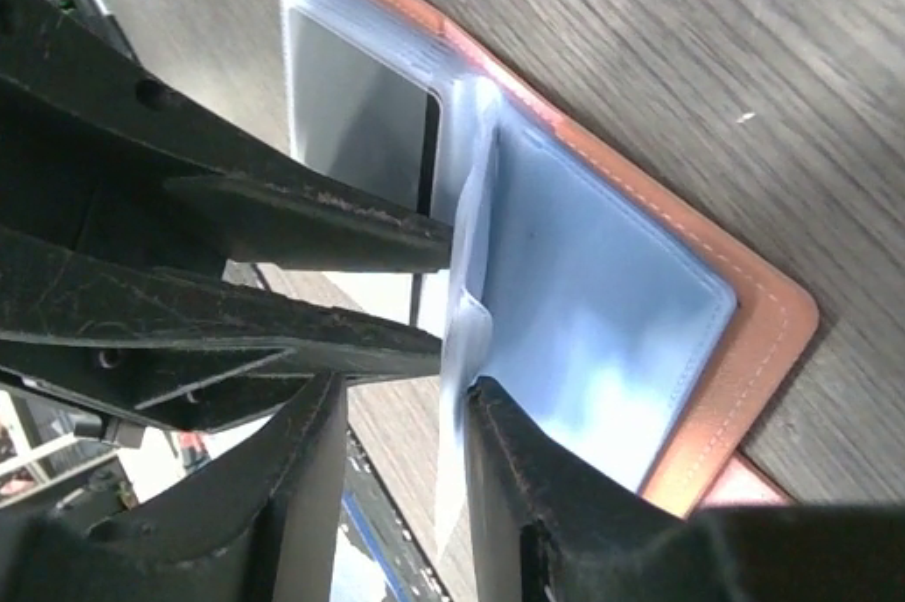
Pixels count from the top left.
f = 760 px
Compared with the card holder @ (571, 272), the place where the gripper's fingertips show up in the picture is lower.
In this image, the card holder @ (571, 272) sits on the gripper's right.
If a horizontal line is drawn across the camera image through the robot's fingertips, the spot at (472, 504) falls below it.
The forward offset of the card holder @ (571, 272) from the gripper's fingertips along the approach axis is 2 cm.
